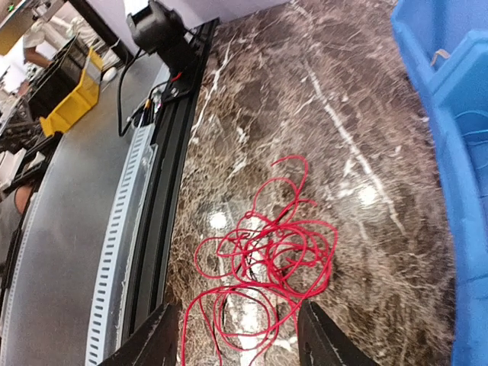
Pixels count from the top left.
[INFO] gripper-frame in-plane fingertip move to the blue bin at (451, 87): 17 cm to the right, then 9 cm up.
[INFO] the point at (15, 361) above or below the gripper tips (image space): Below.
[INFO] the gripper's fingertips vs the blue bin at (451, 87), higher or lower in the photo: Lower.
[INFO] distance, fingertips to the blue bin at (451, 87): 22 cm.
